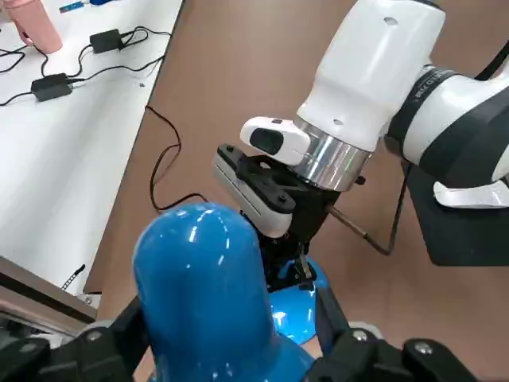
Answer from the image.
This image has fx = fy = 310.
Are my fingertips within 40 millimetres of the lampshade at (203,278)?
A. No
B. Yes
A. No

